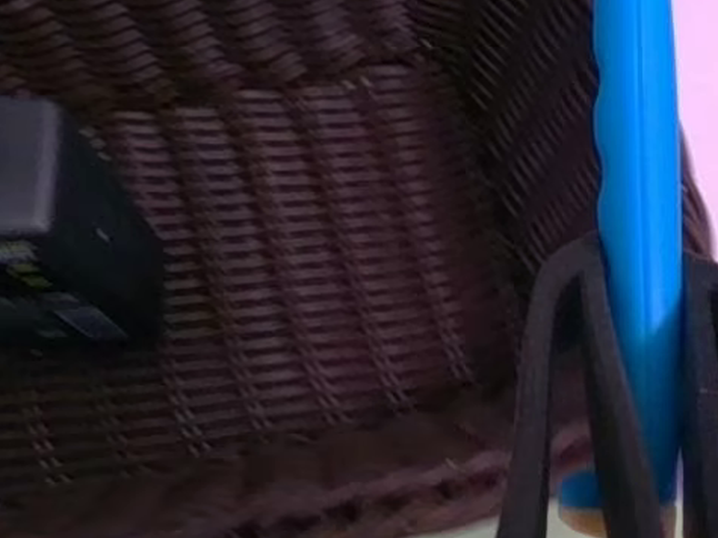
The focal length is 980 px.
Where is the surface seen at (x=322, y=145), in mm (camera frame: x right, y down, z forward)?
(-11, -43, 351)

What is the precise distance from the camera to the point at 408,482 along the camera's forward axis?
0.22 m

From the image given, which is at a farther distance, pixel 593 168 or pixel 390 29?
pixel 390 29

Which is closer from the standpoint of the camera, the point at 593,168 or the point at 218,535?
the point at 218,535

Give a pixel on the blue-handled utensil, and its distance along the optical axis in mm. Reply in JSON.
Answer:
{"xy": [637, 180], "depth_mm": 108}

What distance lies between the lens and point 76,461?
322mm

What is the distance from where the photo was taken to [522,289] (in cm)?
32.5

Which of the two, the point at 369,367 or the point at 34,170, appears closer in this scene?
the point at 34,170

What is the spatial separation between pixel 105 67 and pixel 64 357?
0.310ft

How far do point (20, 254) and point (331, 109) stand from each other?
5.65 inches

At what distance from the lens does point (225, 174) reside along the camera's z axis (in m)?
0.35

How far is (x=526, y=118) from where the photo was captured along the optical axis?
12.12 inches

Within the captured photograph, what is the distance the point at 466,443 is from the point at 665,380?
6.21 inches

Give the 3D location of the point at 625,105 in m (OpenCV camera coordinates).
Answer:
(0.031, -0.019, 0.110)

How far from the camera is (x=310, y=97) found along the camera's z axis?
1.170 feet

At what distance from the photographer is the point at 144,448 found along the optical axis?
1.055 feet

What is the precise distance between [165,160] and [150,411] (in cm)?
8.7

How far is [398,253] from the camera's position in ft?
1.10
